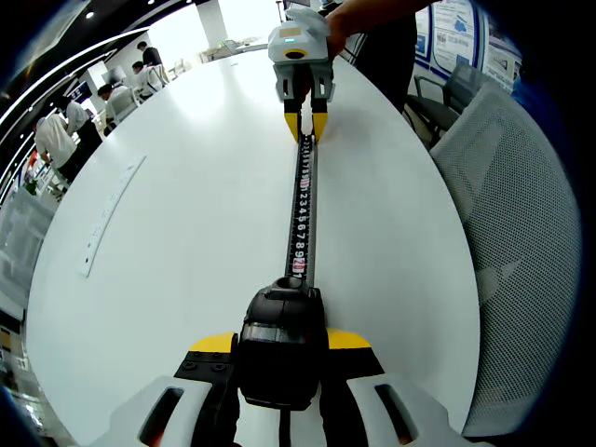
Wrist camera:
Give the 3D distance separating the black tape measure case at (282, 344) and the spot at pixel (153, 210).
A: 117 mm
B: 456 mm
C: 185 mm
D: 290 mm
D
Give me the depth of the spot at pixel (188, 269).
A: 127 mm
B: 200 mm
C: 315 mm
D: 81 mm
B
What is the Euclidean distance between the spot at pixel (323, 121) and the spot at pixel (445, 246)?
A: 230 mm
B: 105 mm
A
